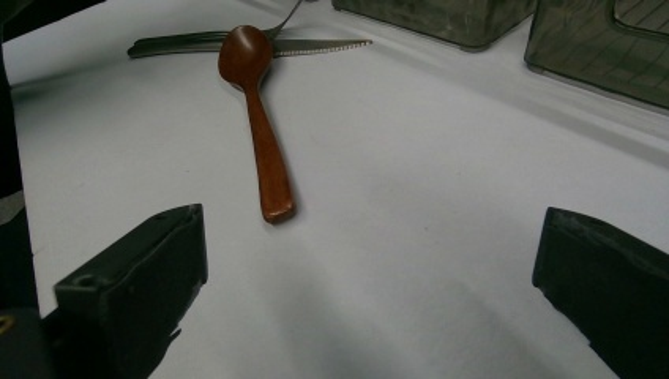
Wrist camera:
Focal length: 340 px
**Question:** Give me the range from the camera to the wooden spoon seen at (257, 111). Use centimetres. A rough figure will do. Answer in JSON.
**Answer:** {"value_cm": 20}

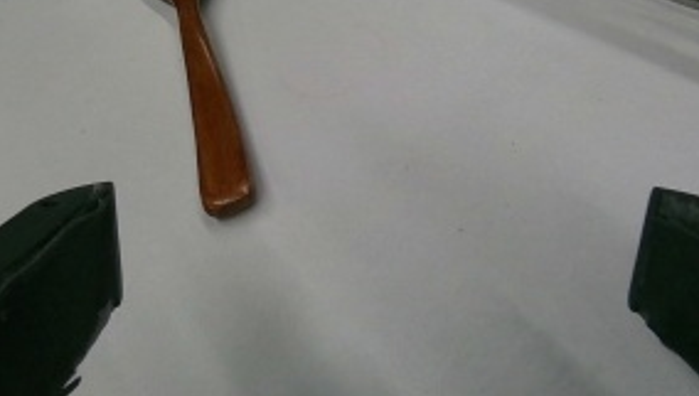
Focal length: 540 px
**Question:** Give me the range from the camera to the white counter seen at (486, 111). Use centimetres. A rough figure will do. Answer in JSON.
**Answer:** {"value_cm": 16}

